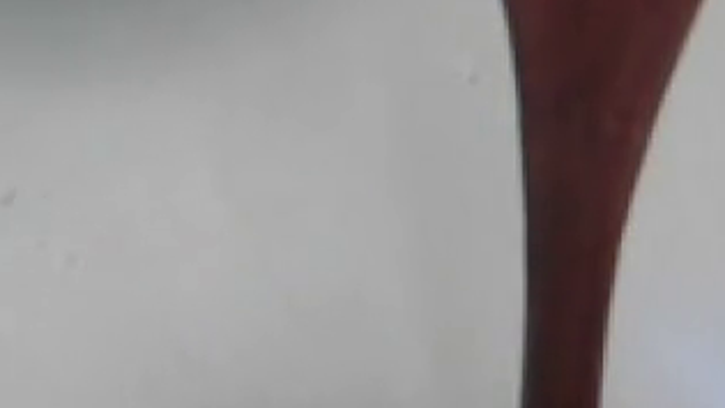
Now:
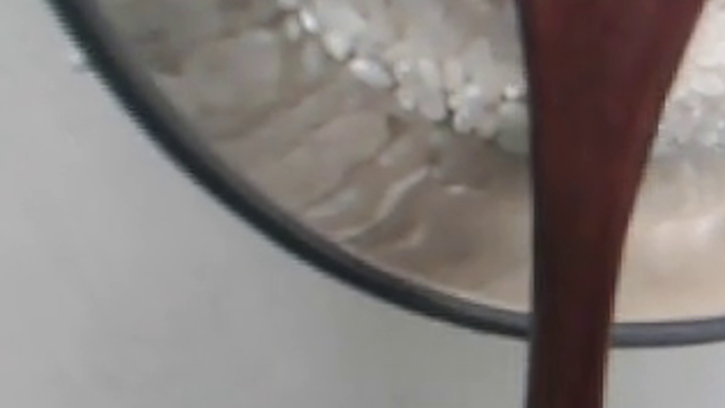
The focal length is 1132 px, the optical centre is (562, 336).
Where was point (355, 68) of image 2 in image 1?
out of view
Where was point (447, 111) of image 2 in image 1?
out of view
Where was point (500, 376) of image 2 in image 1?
[71, 97]
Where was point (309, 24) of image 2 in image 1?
out of view
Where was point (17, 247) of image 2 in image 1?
out of view
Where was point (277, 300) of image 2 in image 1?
out of view
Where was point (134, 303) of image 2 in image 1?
out of view
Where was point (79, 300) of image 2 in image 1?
out of view
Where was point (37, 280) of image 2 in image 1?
out of view
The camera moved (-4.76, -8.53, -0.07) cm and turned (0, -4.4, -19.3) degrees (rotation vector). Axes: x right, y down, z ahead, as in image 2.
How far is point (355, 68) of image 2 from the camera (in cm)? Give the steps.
Match in image 1: out of view, so can't triangulate
Depth ≈ 12.5 cm
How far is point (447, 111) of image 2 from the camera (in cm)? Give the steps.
Match in image 1: out of view, so can't triangulate
Depth ≈ 13.2 cm
